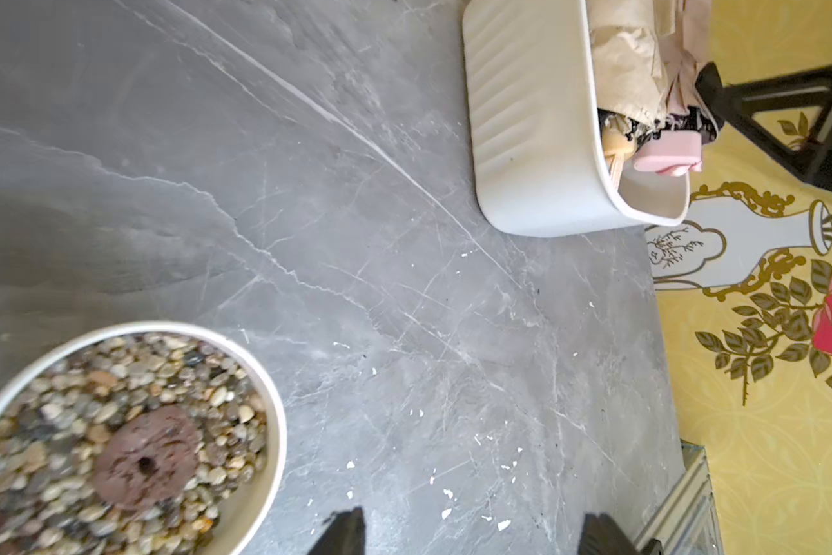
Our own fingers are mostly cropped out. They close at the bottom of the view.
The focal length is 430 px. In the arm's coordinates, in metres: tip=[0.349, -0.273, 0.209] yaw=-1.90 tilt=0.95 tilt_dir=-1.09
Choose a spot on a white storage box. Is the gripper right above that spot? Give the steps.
White storage box: pixel (547, 193)
Where the gripper would land: (270, 458)
Error right in the image ≈ 0.191 m
Error up in the image ≈ 0.157 m
Image right, in the arm's axes = (cos(yaw), sin(yaw)) = (cos(-1.90), sin(-1.90)) = (-0.323, -0.946)
Image up, in the arm's axes = (-sin(yaw), cos(yaw)) = (0.946, -0.323)
Move = error right · image right + error up · image up = 0.191 · (-0.323, -0.946) + 0.157 · (0.946, -0.323) = (0.087, -0.231) m
Target = tip + move = (0.349, -0.273) + (0.087, -0.231) = (0.436, -0.504) m
Length of the move = √(0.087² + (-0.231)²) = 0.247 m
Lined up (within 0.02 m)? 0.247 ≥ 0.02, so no
